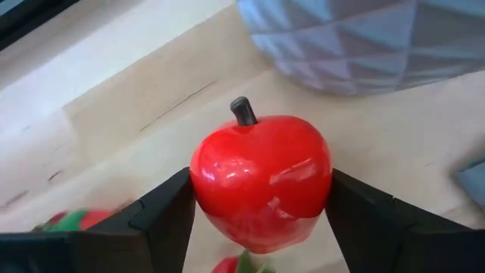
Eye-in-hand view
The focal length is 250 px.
Question: Width of the red apple at (x=261, y=182) please. (Unit: inches)
Answer: 2.0 inches

Question: Give the depth of the blurred berry at (x=72, y=220) relative to the camera. (Unit: inches)
Answer: 5.2 inches

Question: Can you measure the blurred berry at (x=72, y=220) to the red apple at (x=261, y=182)? (Unit: inches)
Answer: 4.5 inches

Question: Compute the depth of the red apple at (x=261, y=182) in camera coordinates. (Unit: inches)
Answer: 3.1 inches

